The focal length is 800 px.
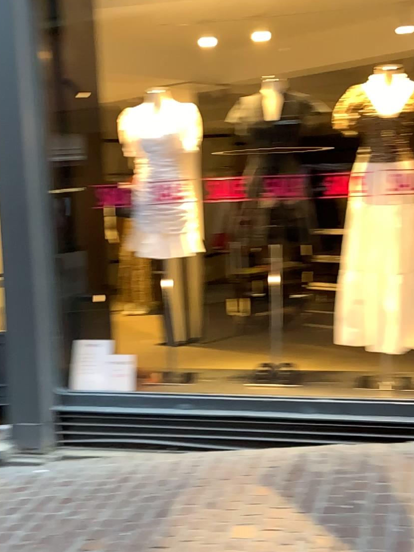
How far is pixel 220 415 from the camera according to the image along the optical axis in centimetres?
432

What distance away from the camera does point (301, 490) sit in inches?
137

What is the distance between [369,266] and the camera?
14.2ft

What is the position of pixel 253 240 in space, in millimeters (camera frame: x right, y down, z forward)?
(263, -202, 4480)

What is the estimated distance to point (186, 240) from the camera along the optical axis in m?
4.60

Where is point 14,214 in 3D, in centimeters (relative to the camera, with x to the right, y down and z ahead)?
(-107, -35, 444)

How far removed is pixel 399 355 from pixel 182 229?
4.64ft

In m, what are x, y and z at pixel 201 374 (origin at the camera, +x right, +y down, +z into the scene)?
(-0.03, 0.56, 4.55)

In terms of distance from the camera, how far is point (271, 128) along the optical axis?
4.40 metres

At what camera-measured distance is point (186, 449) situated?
4.35 m

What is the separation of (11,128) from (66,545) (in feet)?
7.43

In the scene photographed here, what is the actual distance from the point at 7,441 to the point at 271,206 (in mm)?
2006

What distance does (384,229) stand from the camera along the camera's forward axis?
14.0 feet

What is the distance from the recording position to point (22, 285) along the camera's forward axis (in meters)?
4.51

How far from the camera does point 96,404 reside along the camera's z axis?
14.7 ft
